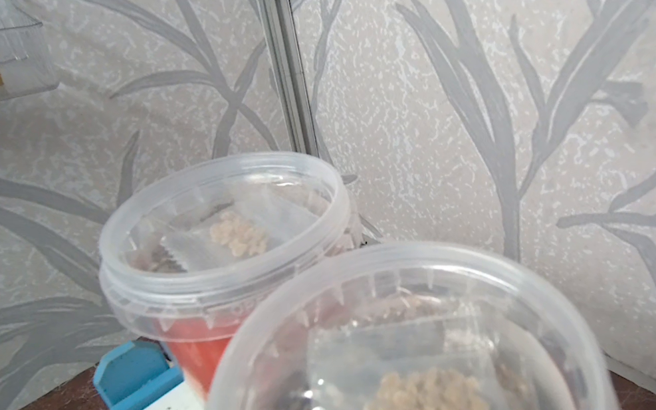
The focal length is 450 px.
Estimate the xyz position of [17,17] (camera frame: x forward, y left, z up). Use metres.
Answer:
(0.556, 0.314, 0.180)

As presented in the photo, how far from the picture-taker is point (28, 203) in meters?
0.61

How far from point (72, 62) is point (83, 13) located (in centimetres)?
5.3

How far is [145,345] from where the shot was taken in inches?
6.96

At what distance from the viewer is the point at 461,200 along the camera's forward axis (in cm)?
57.5

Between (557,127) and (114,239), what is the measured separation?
42.8cm

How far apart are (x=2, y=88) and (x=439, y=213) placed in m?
0.48

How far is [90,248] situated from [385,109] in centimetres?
42.7

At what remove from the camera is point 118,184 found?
65.8 cm

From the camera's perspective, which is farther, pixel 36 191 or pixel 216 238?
pixel 36 191

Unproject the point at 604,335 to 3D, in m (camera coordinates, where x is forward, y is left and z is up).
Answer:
(0.467, -0.325, -0.144)

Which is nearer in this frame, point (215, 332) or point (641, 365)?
point (215, 332)

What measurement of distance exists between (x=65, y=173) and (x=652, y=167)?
659 mm

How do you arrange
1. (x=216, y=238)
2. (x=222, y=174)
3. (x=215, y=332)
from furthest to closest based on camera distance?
(x=222, y=174), (x=216, y=238), (x=215, y=332)

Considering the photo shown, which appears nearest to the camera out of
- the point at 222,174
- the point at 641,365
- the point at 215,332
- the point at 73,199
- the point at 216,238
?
the point at 215,332

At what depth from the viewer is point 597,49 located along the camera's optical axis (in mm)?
375

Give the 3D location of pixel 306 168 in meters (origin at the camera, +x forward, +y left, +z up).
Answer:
(0.148, 0.005, 0.010)

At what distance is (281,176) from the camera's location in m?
0.15

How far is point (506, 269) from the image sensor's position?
0.08 meters

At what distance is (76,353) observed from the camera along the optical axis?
680 mm

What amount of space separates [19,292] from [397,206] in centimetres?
48.9

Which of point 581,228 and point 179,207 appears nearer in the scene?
point 179,207

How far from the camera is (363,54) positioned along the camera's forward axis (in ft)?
2.02
